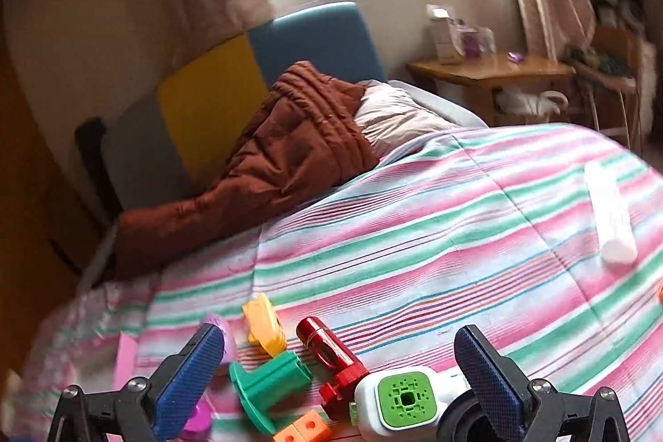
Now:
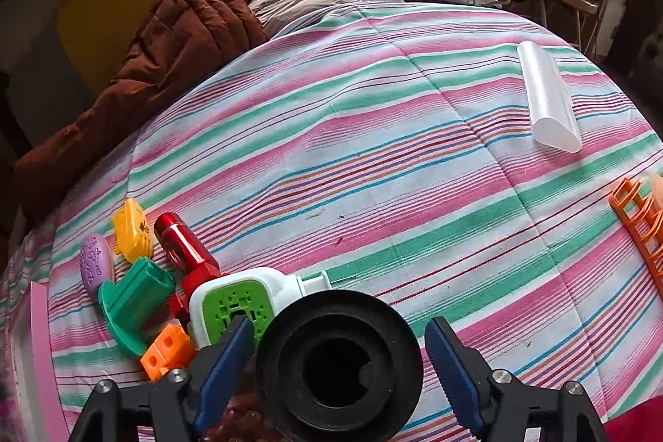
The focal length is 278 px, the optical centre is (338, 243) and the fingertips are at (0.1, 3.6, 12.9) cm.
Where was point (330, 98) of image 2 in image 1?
[448, 231]
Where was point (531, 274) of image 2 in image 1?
[601, 366]
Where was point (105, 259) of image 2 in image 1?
[230, 341]
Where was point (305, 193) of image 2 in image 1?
[436, 314]
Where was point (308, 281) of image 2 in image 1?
[458, 377]
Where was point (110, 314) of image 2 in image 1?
[247, 394]
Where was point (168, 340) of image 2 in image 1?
[310, 424]
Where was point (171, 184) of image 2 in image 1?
[304, 289]
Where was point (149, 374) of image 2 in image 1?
out of view
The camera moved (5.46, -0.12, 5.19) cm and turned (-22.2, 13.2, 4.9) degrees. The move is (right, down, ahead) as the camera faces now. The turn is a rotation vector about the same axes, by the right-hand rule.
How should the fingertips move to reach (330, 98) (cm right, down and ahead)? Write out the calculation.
Same point in image 1: (448, 231)
Lens distortion: too large to triangulate
Estimated depth ≈ 22.5 cm
Right of the camera ≈ -0.8 cm
Down from the camera ≈ -13.0 cm
From the fingertips = (right, down, depth) - fingertips = (-0.8, -13.0, 22.5) - (0.1, 3.6, 12.9) = (-0.9, -16.6, 9.6) cm
Between the fingers? no
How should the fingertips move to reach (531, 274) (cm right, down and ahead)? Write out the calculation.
Same point in image 1: (601, 366)
Lens distortion: too large to triangulate
Estimated depth ≈ 14.3 cm
Right of the camera ≈ 12.1 cm
Down from the camera ≈ 1.9 cm
From the fingertips = (right, down, depth) - fingertips = (12.1, 1.9, 14.3) - (0.1, 3.6, 12.9) = (12.0, -1.7, 1.4) cm
Between the fingers? no
